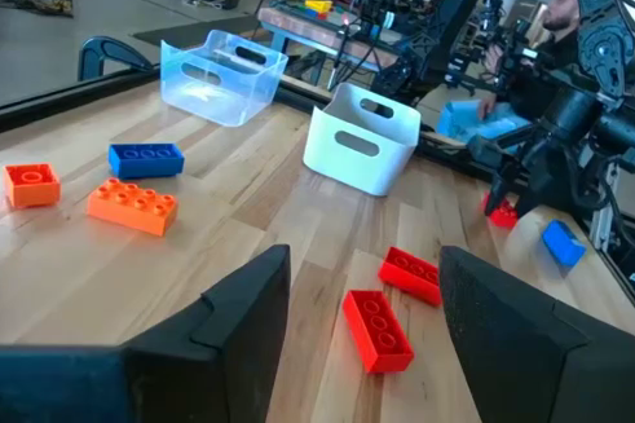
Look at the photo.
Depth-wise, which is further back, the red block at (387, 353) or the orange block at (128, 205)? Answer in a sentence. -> Comparing how far the red block at (387, 353) and the orange block at (128, 205) are from the camera, the farther is the orange block.
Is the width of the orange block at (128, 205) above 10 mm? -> yes
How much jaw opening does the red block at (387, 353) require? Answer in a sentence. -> The red block at (387, 353) is roughly 37 mm across.
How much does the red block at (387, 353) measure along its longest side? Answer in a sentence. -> At full length, the red block at (387, 353) measures close to 66 mm.
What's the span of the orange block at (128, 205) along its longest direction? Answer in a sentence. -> The actual length of the orange block at (128, 205) is close to 67 mm.
